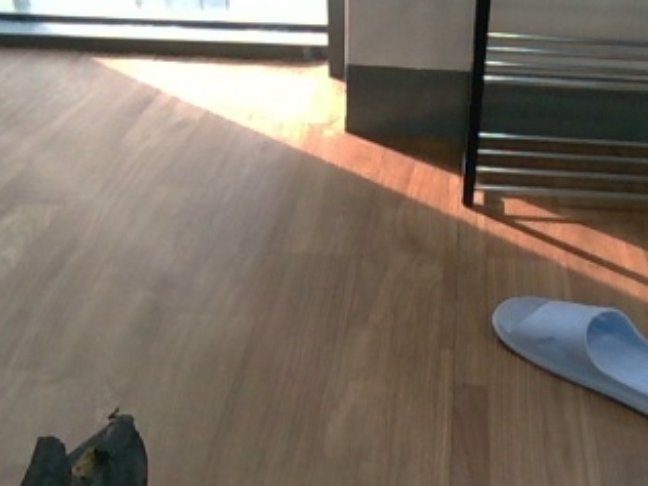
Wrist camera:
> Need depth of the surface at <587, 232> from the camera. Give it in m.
1.09 m.
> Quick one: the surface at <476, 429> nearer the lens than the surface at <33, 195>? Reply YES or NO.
YES.
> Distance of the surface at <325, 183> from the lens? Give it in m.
1.24 m.
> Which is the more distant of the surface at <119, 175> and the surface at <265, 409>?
The surface at <119, 175>.
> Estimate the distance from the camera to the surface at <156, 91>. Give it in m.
1.58 m.
